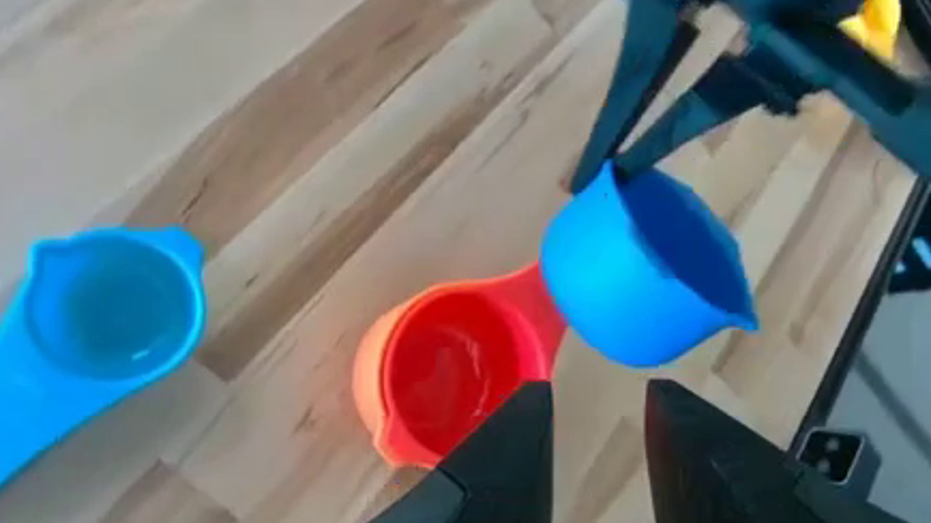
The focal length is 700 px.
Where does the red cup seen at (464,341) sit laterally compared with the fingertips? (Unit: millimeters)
50 millimeters left
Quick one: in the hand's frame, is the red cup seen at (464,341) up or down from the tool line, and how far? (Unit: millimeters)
85 millimeters down
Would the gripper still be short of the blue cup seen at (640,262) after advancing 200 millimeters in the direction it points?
no
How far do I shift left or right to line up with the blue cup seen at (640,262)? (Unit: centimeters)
2.1 centimeters right
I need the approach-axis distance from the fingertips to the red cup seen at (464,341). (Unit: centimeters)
roughly 21.9 centimeters
